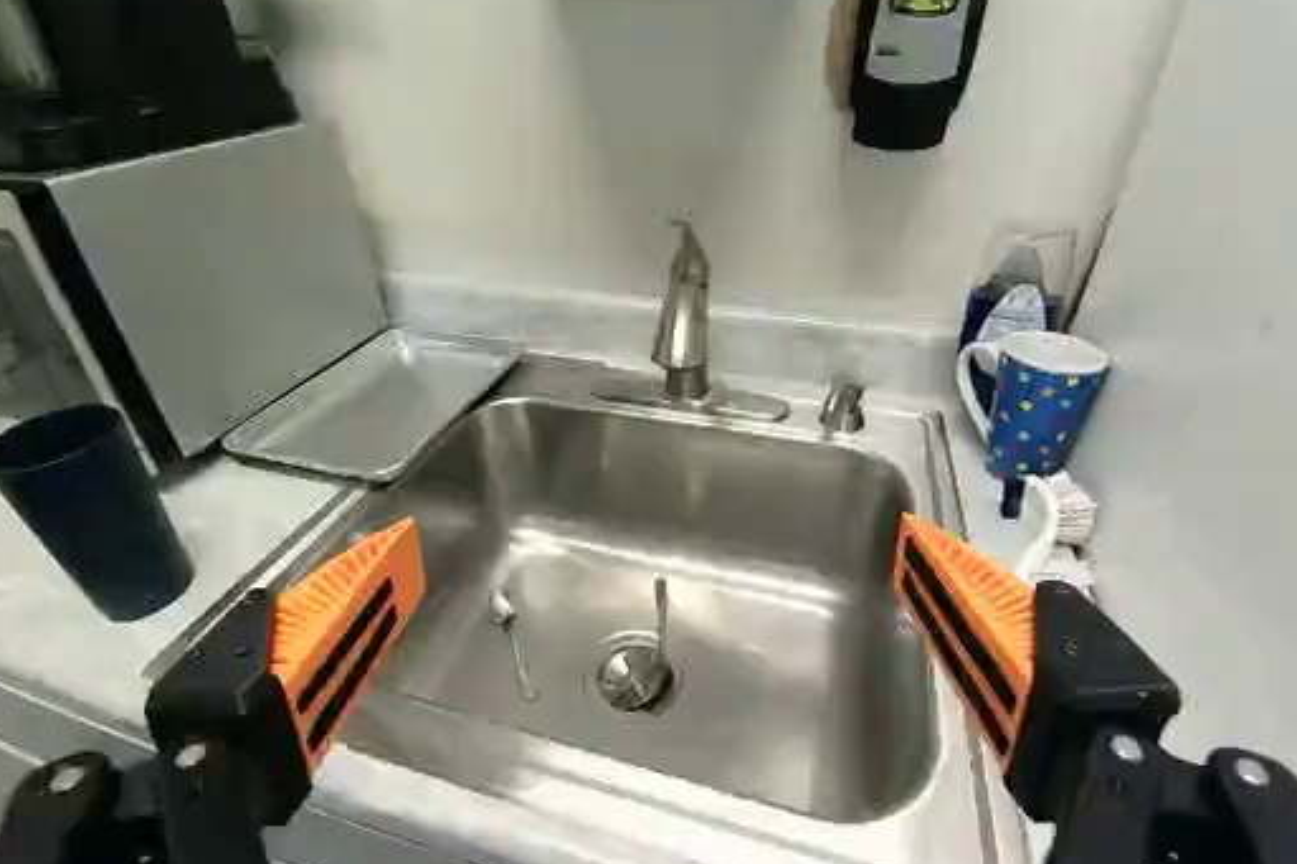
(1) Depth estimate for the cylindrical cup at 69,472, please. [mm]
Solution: 414 millimetres
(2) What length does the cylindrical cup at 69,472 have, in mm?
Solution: 176 millimetres
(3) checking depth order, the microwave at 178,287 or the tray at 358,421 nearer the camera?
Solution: the microwave
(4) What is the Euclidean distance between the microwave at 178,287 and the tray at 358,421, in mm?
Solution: 224 millimetres
